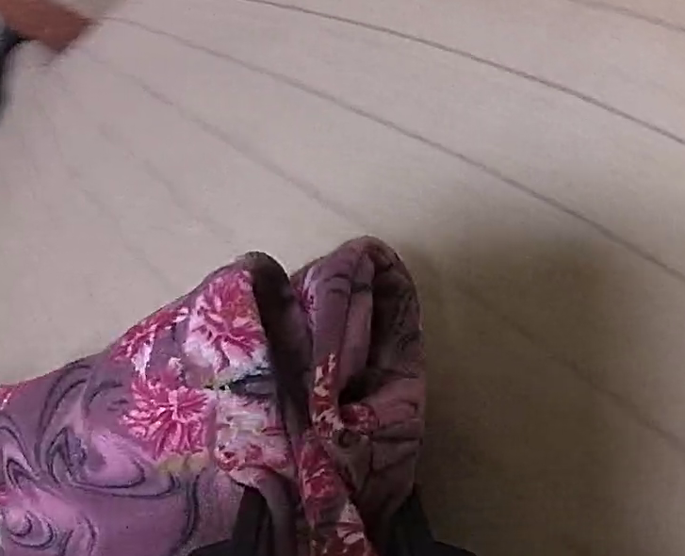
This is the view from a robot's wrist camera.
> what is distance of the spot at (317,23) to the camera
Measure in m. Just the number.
0.274
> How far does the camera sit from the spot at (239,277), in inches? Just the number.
4.6
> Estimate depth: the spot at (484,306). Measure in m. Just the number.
0.176
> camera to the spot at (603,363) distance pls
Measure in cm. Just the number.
14.9
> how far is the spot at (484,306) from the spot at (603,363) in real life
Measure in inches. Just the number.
1.6
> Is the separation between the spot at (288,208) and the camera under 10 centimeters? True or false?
False
